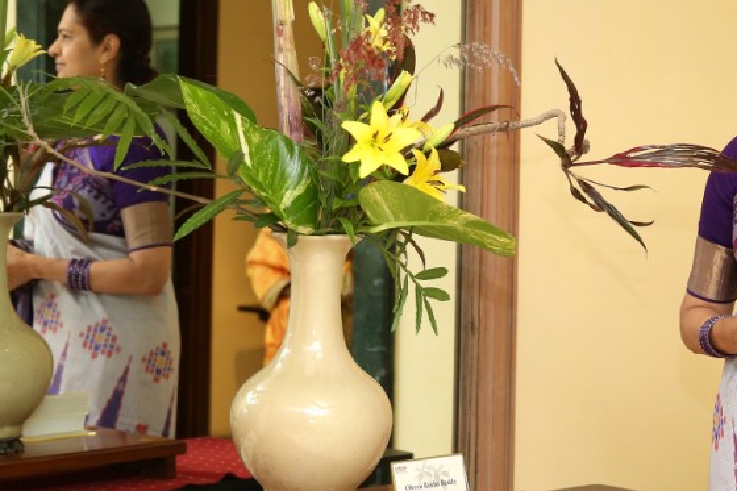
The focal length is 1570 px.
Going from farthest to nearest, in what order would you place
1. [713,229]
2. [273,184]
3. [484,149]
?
1. [484,149]
2. [713,229]
3. [273,184]

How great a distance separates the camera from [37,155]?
2.13 meters

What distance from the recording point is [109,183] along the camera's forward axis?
7.57 feet

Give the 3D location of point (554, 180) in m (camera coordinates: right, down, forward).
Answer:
(0.35, -0.12, 2.94)

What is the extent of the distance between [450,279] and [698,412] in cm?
76

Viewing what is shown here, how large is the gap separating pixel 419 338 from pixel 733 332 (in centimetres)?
93

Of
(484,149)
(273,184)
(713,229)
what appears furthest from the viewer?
(484,149)

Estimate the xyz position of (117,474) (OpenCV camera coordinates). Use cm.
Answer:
(-35, 32, 227)

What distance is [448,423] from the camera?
2887 mm

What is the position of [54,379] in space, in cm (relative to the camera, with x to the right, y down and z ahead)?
(-45, 19, 234)

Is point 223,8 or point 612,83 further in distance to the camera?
point 612,83

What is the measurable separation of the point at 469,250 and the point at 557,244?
20cm

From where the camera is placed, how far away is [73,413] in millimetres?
2314

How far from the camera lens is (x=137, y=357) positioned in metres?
2.44

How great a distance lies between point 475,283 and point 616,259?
389 mm

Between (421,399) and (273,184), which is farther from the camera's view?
(421,399)

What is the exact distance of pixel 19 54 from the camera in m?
2.24

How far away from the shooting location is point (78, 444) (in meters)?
2.23

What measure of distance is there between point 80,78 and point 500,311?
3.85ft

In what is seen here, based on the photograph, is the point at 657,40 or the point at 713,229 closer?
the point at 713,229

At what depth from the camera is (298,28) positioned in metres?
1.97

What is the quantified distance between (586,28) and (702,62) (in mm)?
429

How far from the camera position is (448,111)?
288cm
